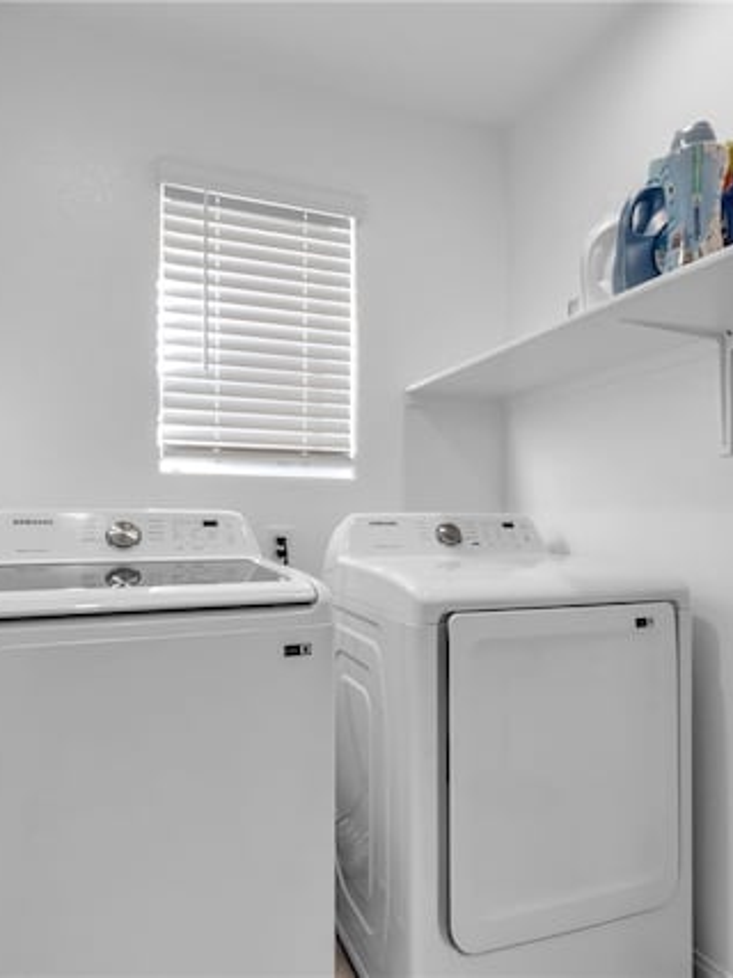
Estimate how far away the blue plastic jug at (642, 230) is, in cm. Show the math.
Edges: (647, 183), (635, 286)
Physical size ~ 24.2 cm
Size in the image = sqrt((647 - 635)**2 + (286 - 183)**2) = 104 px
Focal length ~ 650 px
Depth = focal length * physical size / size in the image = 650 * 24.2 / 104 = 151.2 cm
